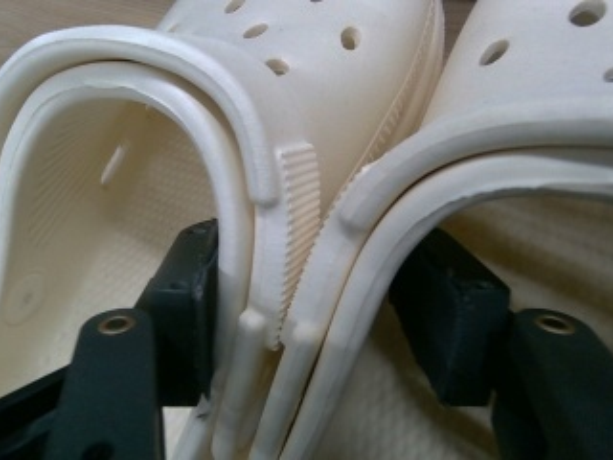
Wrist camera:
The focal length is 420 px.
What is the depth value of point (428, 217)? 0.062 meters
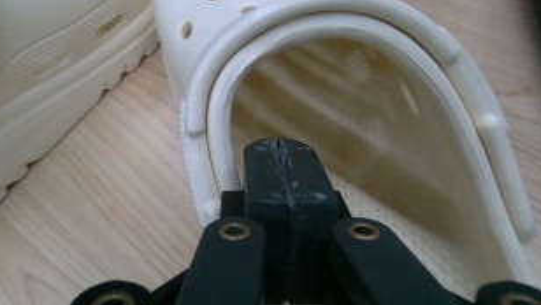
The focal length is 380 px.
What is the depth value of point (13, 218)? 0.191 meters
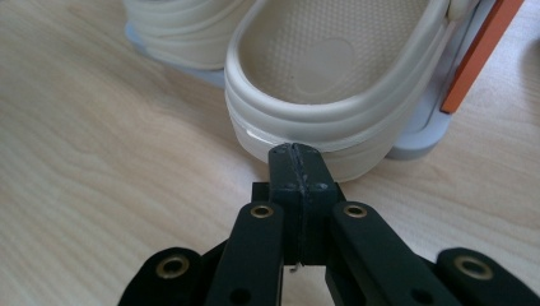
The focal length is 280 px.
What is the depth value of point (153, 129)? 0.186 meters
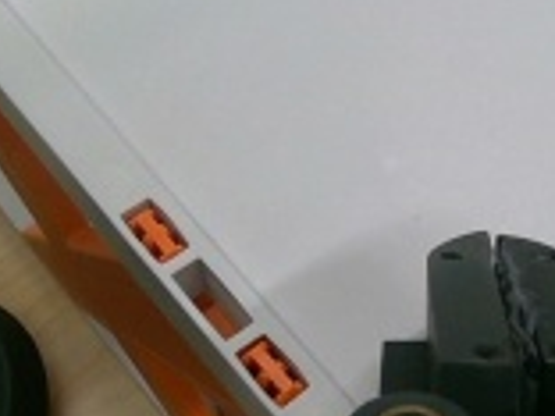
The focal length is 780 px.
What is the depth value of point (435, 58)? 0.134 meters
